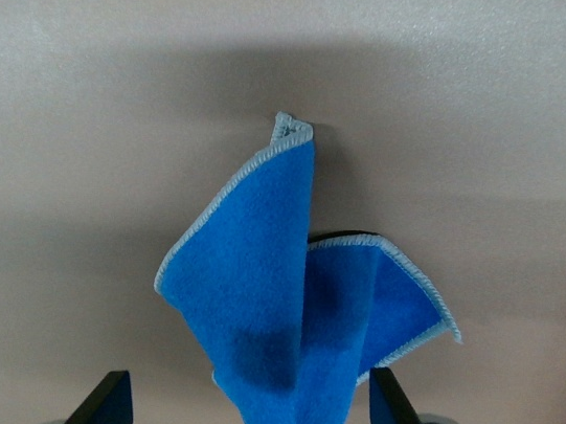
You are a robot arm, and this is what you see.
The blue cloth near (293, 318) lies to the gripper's right.
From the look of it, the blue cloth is 6.7 inches from the camera.
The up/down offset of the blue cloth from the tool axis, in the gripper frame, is 0.8 inches up.
